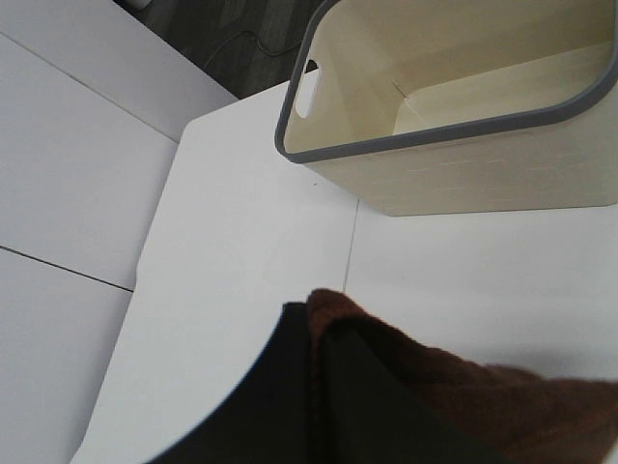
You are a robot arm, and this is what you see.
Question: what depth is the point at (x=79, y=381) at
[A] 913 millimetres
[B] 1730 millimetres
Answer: A

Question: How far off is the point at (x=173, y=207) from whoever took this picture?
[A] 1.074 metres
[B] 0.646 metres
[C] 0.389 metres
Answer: A

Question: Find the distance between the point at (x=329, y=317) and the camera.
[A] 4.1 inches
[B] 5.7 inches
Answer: A

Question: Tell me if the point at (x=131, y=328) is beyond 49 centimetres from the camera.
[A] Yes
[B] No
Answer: A

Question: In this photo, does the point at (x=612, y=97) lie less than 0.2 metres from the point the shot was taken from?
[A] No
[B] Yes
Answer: A

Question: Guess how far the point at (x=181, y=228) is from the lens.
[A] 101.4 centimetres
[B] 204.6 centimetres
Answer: A

